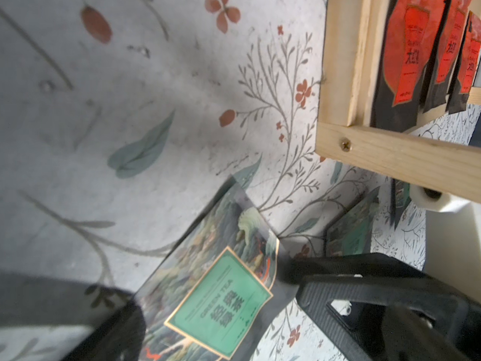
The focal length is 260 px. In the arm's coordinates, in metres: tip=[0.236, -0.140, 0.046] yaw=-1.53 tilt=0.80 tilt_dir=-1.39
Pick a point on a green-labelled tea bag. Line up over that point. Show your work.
Green-labelled tea bag: at (223, 302)
Where the gripper would land: (207, 271)
Offset right in the picture ≈ 0.008 m
Offset up in the picture ≈ -0.022 m
Picture right, in the arm's axes = (cos(yaw), sin(yaw)) = (cos(-1.53), sin(-1.53)) = (0.041, -0.999)
Picture up, in the arm's axes = (-sin(yaw), cos(yaw)) = (0.999, 0.041)
Move = offset right × picture right + offset up × picture up = 0.008 × (0.041, -0.999) + (-0.022) × (0.999, 0.041) = (-0.022, -0.009) m
Target = tip + move = (0.236, -0.140) + (-0.022, -0.009) = (0.214, -0.149) m
Distance to move = √((-0.022)² + (-0.009)²) = 0.024 m
Lined up already (within 0.02 m)? 0.024 ≥ 0.02, so no
